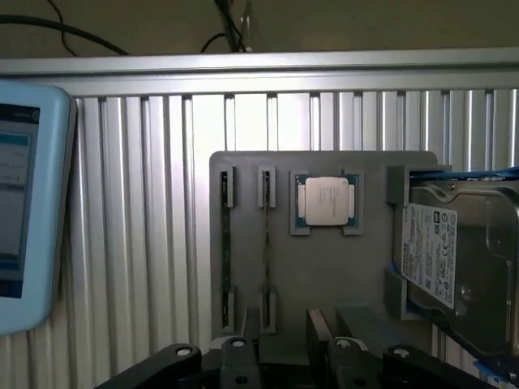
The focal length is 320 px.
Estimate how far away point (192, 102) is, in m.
0.29
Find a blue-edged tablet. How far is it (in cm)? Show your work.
Position in the image: (36, 113)
Edge pixels: (37, 85), (37, 324)
Size in pixels = 324 - 85 = 239 px
Real size ≈ 20.0 cm
Distance = focal length × real size / size in pixels = 320 × 20.0 / 239 = 26.8 cm
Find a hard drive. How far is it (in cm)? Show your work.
Position in the image: (460, 224)
Edge pixels: (456, 181), (456, 340)
Size in pixels = 340 - 181 = 159 px
Real size ≈ 9.7 cm
Distance = focal length × real size / size in pixels = 320 × 9.7 / 159 = 19.5 cm
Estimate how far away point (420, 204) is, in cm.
23.5
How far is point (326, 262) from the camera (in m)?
0.29
